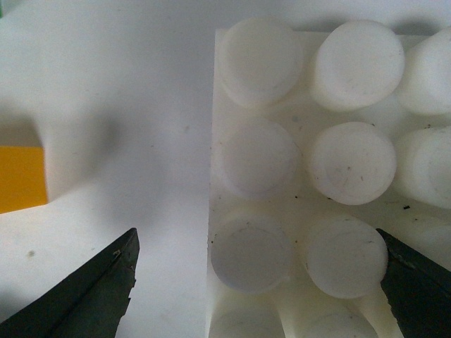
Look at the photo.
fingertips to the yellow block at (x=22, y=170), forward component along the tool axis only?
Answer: Roughly 3.9cm ahead of the tips.
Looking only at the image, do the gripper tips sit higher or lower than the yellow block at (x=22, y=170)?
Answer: In the image, the gripper tips appear lower than the yellow block at (x=22, y=170).
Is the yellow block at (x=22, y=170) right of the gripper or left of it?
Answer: Left, as far as I can tell.
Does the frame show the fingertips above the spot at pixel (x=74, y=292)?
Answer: Yes.
